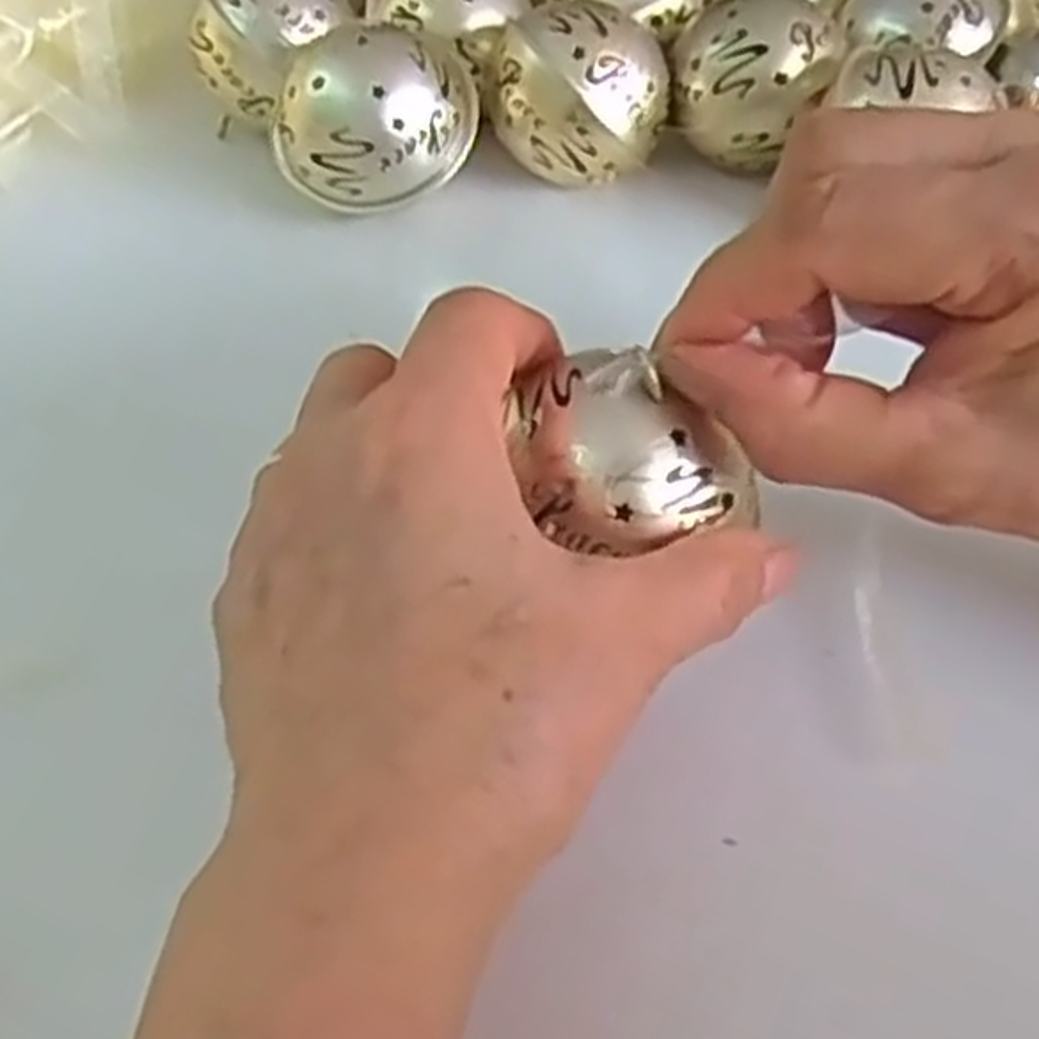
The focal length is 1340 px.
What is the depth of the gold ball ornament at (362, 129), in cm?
39.8
